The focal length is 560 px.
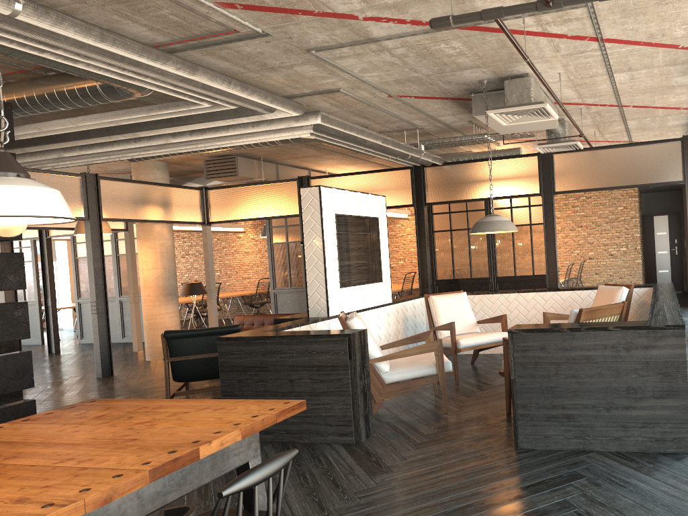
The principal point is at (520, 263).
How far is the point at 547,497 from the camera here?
3.06 m

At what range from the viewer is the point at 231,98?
14.7 feet

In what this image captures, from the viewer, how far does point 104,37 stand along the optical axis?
324cm

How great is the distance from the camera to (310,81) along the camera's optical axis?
5.36m

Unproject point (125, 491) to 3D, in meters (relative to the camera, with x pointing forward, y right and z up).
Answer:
(1.56, -1.10, -0.63)

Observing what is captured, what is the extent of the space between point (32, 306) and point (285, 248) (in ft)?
20.7

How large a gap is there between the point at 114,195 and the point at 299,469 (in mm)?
6377

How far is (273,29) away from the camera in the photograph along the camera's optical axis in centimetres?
412

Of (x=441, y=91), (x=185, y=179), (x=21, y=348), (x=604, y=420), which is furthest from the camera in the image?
(x=185, y=179)

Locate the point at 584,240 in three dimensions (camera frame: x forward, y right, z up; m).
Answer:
(12.65, 1.42, 0.52)

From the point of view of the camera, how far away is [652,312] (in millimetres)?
4264

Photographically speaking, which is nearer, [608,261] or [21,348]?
[21,348]

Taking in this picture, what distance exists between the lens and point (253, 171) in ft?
28.9

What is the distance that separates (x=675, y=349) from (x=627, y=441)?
684 mm

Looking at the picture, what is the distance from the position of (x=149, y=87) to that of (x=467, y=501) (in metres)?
3.71

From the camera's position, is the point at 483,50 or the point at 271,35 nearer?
the point at 271,35

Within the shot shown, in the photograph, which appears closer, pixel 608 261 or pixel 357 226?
pixel 357 226

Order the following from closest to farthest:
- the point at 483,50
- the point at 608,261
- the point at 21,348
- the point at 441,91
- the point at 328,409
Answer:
the point at 328,409, the point at 483,50, the point at 441,91, the point at 21,348, the point at 608,261

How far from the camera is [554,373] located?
3.75m

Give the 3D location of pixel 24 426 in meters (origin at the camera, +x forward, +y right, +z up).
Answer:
(2.21, -1.96, -0.64)

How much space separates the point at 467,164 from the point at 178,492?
22.5ft

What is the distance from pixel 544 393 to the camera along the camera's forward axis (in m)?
3.77

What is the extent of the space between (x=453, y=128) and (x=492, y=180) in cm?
95
